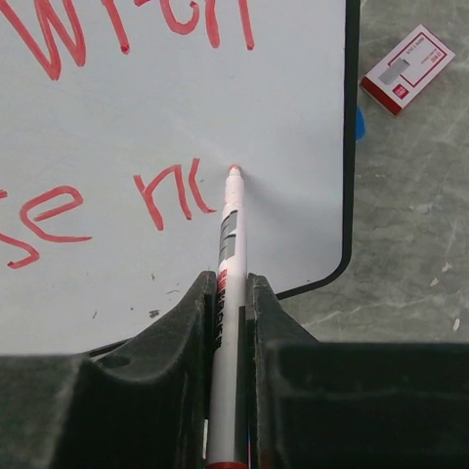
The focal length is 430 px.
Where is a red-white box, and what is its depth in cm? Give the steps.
Location: (416, 61)
Endpoints: (390, 52), (424, 87)
Size in the image = √((424 - 390)² + (87 - 52)²) = 49 px
Real size ≈ 3.6 cm
Depth = focal length × real size / size in the image = 430 × 3.6 / 49 = 31.6 cm
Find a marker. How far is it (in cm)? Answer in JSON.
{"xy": [226, 419], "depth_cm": 9.8}
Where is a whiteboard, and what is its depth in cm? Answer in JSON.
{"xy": [19, 246], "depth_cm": 18.5}
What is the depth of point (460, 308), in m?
0.291
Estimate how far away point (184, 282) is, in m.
0.224
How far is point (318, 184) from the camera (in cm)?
20.5
